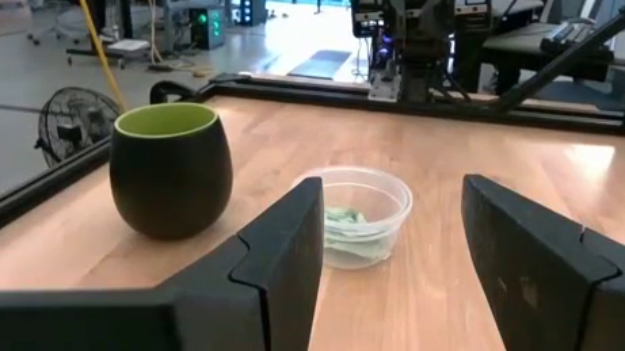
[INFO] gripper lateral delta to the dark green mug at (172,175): 0.154 m left
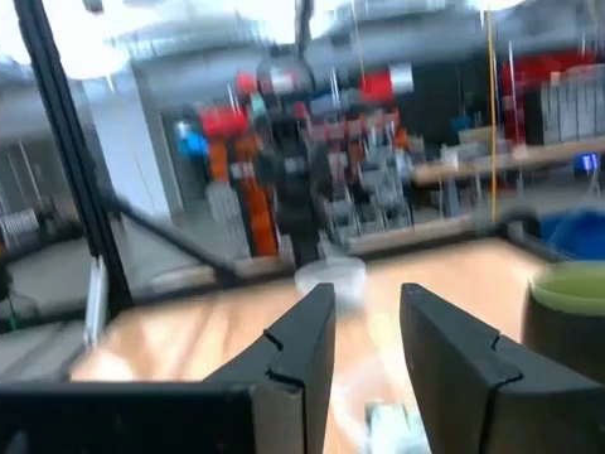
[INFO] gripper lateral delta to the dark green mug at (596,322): 0.178 m right
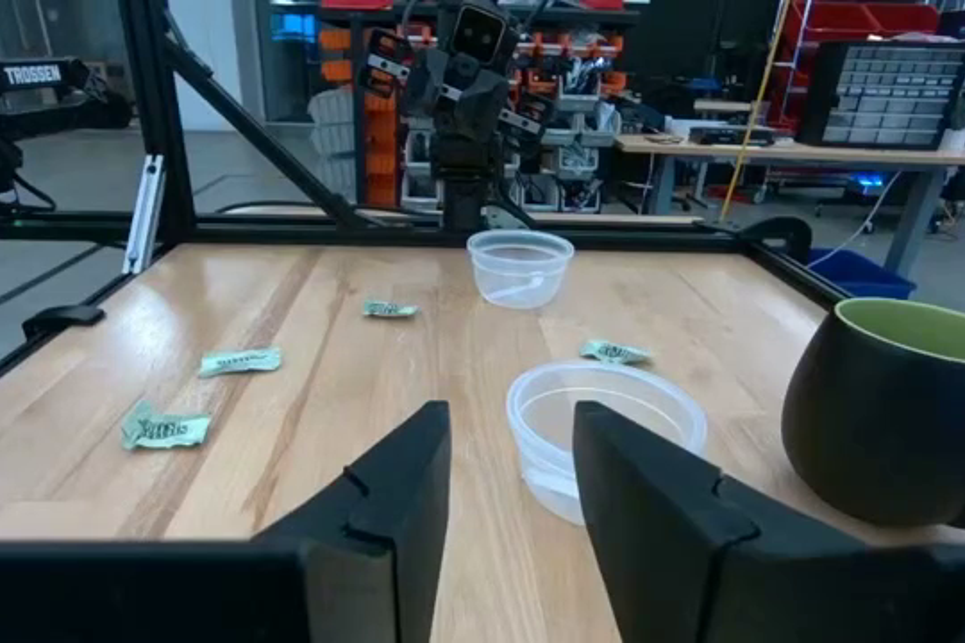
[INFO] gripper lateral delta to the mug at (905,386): 0.202 m right
